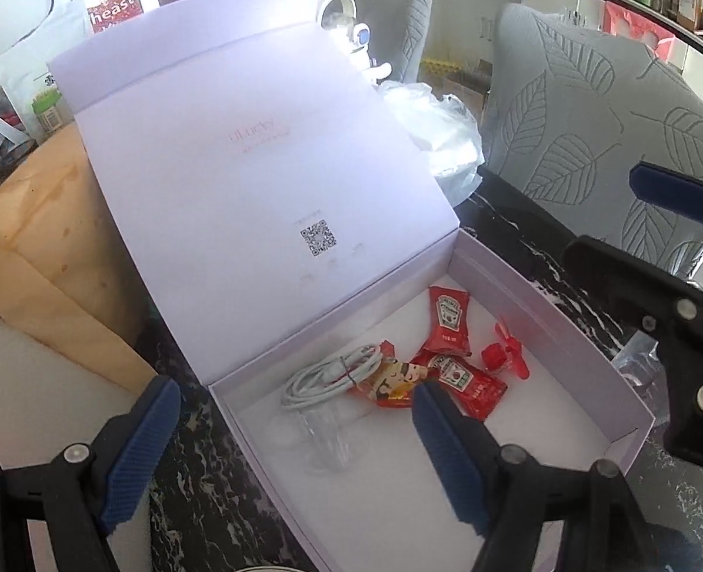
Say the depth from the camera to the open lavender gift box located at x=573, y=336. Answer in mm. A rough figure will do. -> ~225 millimetres
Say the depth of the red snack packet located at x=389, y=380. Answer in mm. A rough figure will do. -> ~234 millimetres
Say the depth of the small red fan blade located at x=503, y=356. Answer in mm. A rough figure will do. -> ~249 millimetres
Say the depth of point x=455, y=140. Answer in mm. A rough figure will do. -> ~291 millimetres
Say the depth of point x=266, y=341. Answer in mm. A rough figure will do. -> ~218 millimetres
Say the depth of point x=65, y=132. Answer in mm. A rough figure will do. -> ~160 millimetres
